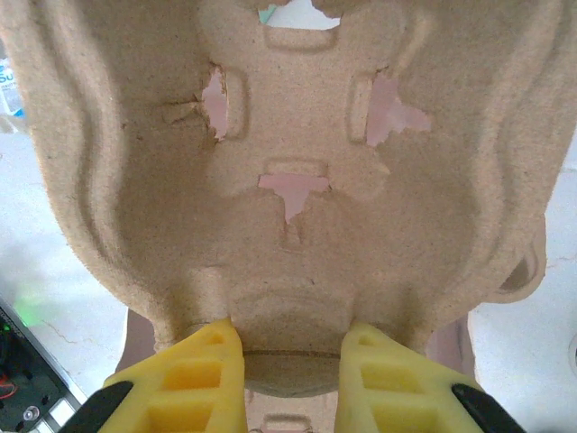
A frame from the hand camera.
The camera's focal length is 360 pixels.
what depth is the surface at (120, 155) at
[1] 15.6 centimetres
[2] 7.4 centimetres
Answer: 2
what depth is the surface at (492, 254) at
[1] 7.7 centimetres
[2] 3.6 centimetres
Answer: 1
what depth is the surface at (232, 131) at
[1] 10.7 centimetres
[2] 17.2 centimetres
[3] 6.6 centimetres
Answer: 1
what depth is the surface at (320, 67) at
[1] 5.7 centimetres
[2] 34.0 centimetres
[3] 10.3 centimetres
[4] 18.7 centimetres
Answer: 3
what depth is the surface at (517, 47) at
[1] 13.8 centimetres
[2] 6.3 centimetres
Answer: 2
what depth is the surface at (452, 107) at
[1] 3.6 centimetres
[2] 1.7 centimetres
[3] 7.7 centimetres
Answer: 3
